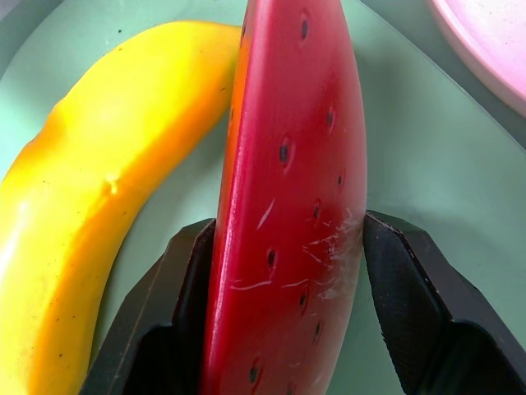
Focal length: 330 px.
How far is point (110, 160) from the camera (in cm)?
9.2
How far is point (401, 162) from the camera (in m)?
0.106
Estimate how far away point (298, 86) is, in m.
0.067
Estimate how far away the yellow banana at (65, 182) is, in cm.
9.6
